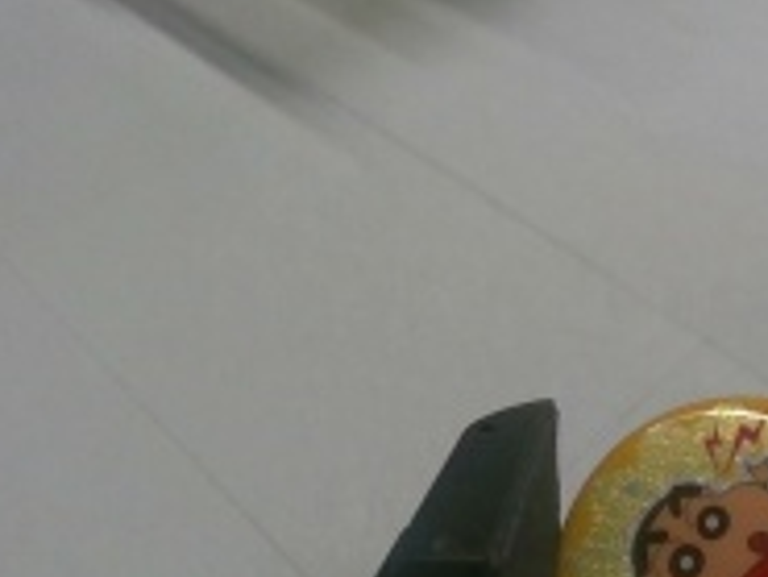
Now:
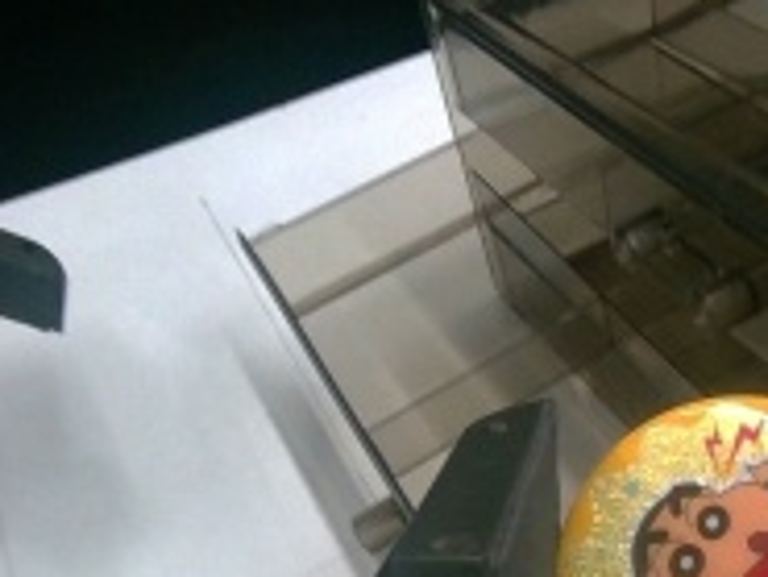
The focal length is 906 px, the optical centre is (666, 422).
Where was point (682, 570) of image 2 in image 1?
moved
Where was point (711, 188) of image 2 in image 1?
out of view
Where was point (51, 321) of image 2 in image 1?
out of view
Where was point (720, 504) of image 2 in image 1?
moved
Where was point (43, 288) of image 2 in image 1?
out of view
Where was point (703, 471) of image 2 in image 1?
moved
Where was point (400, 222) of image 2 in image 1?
out of view
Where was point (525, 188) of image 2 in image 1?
out of view
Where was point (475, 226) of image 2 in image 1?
out of view
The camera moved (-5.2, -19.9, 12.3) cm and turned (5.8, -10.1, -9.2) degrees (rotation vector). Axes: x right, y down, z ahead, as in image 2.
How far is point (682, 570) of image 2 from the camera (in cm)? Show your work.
Same point in image 1: it moved, so can't triangulate
Depth: about 8.6 cm
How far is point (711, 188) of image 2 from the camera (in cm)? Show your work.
Same point in image 1: out of view, so can't triangulate
Depth: about 16.1 cm
